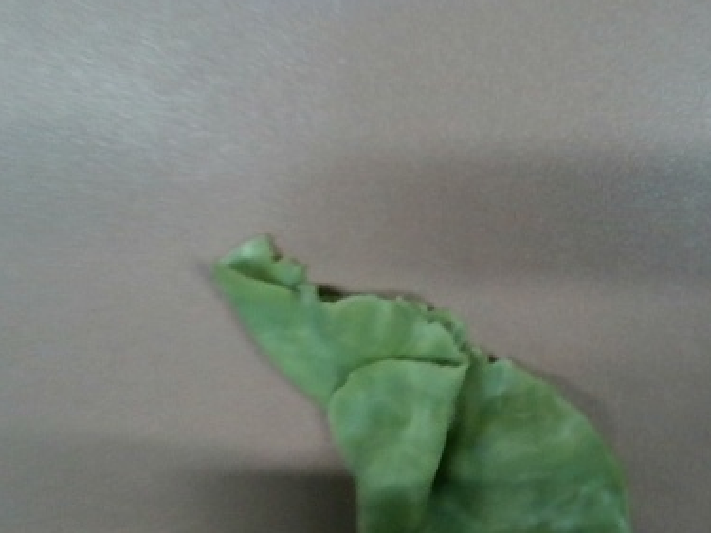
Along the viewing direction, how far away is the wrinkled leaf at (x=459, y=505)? 189mm
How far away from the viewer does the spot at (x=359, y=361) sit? 187mm
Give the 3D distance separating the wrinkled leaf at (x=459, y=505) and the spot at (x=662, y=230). 89mm
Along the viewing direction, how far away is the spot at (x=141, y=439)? 199mm
